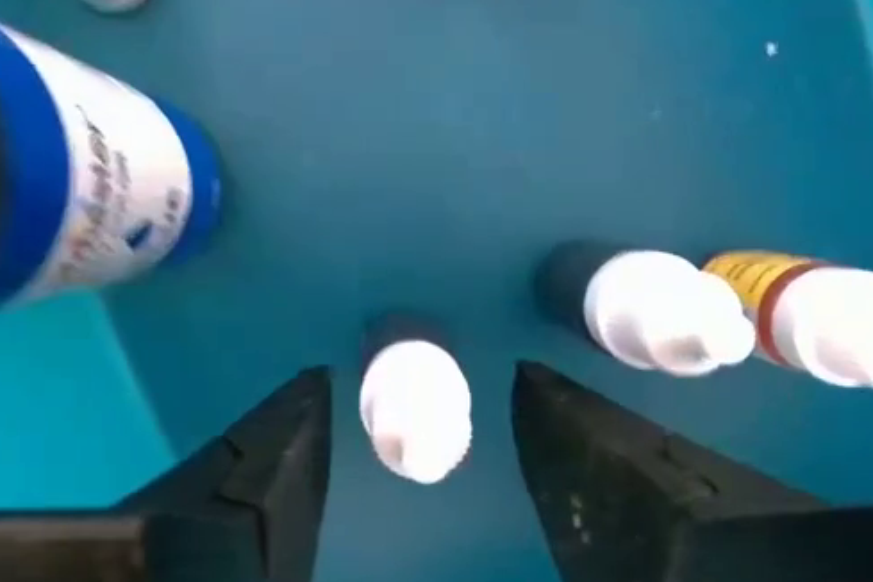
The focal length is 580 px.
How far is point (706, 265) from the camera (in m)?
0.120
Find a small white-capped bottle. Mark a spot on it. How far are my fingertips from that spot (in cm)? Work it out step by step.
Where the fingertips would meet: at (417, 378), depth ~ 11.0 cm
Small white-capped bottle: at (841, 331), depth ~ 8.2 cm
Forward = object depth - fingertip depth = 8.2 - 11.0 = -2.8 cm
Right of the fingertips ~ 5.8 cm
Down from the fingertips ~ -1.1 cm
Distance = sqrt(forward**2 + right**2 + down**2) = sqrt((-2.8)**2 + 5.8**2 + (-1.1)**2) = 6.5 cm
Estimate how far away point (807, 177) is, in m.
0.120
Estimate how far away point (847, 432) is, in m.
0.125
